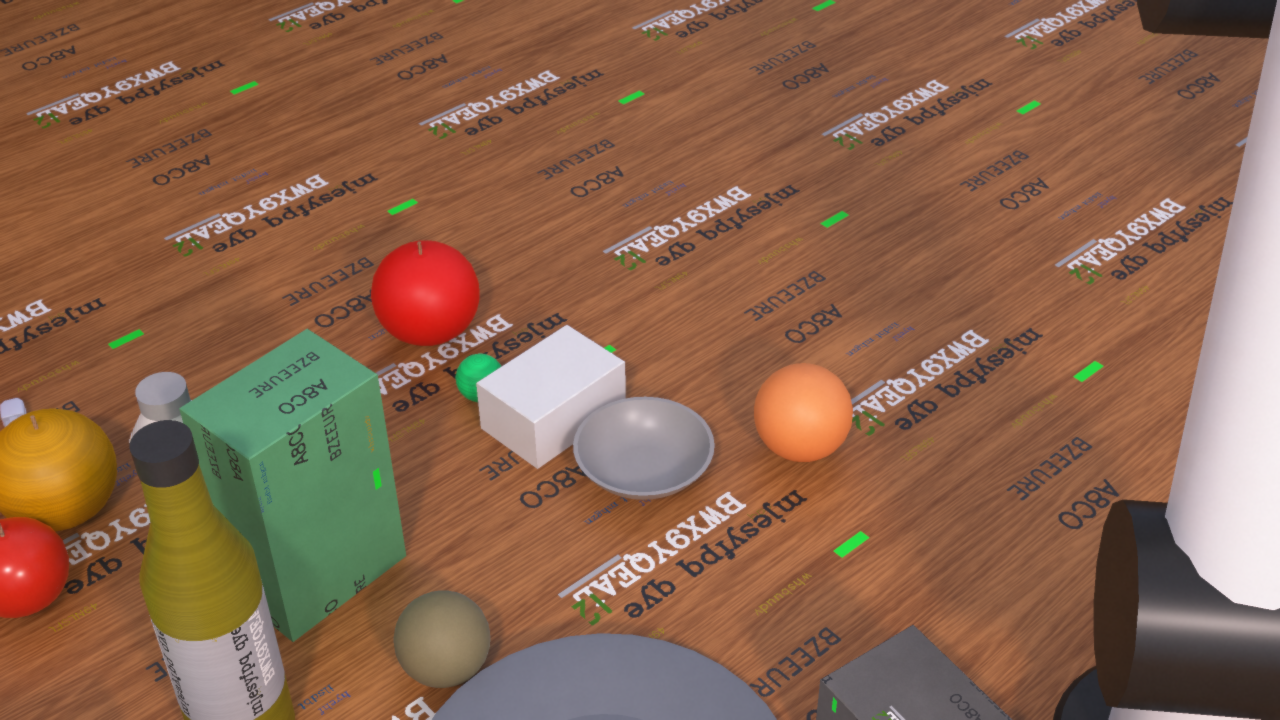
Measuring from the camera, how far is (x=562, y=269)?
4.097 ft

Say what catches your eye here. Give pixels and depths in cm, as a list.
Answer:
- bowl (643, 447): 109.2 cm
- ball (803, 412): 104.1 cm

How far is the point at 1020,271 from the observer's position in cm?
124.2

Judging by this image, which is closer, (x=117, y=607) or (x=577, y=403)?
(x=117, y=607)

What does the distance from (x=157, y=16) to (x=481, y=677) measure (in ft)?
2.967

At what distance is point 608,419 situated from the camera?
1.094 m

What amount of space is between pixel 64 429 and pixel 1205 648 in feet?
2.268

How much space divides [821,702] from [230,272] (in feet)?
2.048

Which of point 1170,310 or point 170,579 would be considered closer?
point 170,579

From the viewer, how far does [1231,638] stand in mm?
741

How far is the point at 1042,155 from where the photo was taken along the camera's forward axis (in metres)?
1.362

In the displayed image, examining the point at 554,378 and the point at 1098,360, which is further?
the point at 1098,360

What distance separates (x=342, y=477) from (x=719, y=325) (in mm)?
362

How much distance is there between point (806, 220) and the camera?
4.248 ft

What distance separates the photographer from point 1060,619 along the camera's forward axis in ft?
3.215

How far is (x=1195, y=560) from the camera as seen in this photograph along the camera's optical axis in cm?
74.8

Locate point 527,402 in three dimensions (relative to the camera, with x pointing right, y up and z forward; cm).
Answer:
(-7.6, -2.9, 106.8)

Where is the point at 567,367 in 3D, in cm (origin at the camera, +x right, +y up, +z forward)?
(-5.0, -0.5, 109.4)
